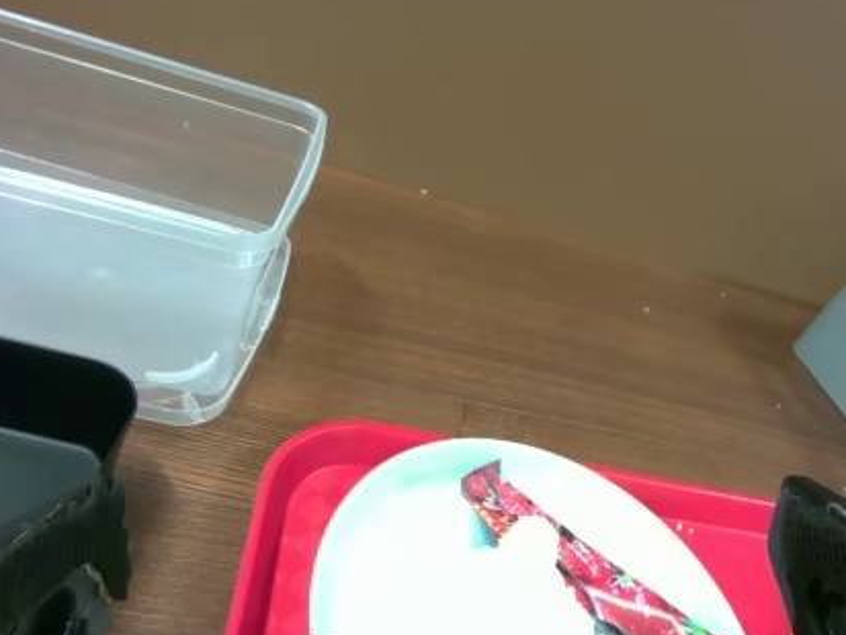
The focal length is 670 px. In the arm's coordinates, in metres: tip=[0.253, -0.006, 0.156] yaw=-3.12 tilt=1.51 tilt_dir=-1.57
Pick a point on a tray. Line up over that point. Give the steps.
Tray: pixel (326, 457)
Spot straight below the gripper: below the image
Offset right in the image ≈ -0.007 m
Offset up in the image ≈ 0.159 m
Image right, in the arm's axes = (cos(yaw), sin(yaw)) = (cos(-3.12), sin(-3.12)) = (-1.000, -0.022)
Image up, in the arm's axes = (-sin(yaw), cos(yaw)) = (0.022, -1.000)
Move = offset right × image right + offset up × image up = -0.007 × (-1.000, -0.022) + 0.159 × (0.022, -1.000) = (0.010, -0.159) m
Goal = tip + move = (0.253, -0.006) + (0.010, -0.159) = (0.263, -0.165) m
Length of the move = √(0.010² + (-0.159)²) = 0.159 m
Lined up already (within 0.02 m)? 0.159 ≥ 0.02, so no
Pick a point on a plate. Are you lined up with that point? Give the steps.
Plate: pixel (404, 531)
Spot straight below the gripper: below the image
Offset right in the image ≈ 0.032 m
Offset up in the image ≈ 0.125 m
Image right, in the arm's axes = (cos(yaw), sin(yaw)) = (cos(-3.12), sin(-3.12)) = (-1.000, -0.022)
Image up, in the arm's axes = (-sin(yaw), cos(yaw)) = (0.022, -1.000)
Move = offset right × image right + offset up × image up = 0.032 × (-1.000, -0.022) + 0.125 × (0.022, -1.000) = (-0.029, -0.126) m
Goal = tip + move = (0.253, -0.006) + (-0.029, -0.126) = (0.224, -0.132) m
Length of the move = √((-0.029)² + (-0.126)²) = 0.129 m
Lined up (within 0.02 m)? 0.129 ≥ 0.02, so no
